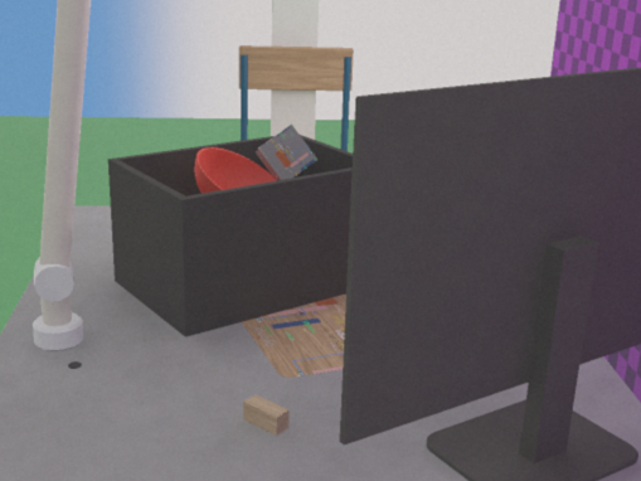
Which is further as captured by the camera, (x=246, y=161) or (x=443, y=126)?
(x=246, y=161)

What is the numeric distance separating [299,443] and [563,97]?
514mm

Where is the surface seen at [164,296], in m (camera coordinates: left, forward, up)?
(0.245, 1.394, -0.088)

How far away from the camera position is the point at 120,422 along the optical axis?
1.127m

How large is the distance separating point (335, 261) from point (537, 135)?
2.045 ft

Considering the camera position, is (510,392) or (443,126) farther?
(510,392)

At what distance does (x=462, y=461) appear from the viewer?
105.6 centimetres

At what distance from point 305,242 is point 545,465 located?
553mm

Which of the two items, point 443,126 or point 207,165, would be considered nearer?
point 443,126

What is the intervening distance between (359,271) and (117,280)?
79.7cm

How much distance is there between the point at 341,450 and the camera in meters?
1.087

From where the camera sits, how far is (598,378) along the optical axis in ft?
4.204

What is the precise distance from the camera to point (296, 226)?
142.3 cm

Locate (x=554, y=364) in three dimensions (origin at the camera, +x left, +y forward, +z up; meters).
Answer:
(-0.266, 1.017, -0.141)

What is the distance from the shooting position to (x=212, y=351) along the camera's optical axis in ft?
4.320

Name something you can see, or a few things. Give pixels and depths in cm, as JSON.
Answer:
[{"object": "block", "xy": [266, 414], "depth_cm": 111.2}, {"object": "box", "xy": [286, 154], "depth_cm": 147.1}, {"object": "monitor", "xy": [527, 256], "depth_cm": 97.3}]

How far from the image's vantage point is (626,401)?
4.014 feet

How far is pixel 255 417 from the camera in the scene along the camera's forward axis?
1127mm
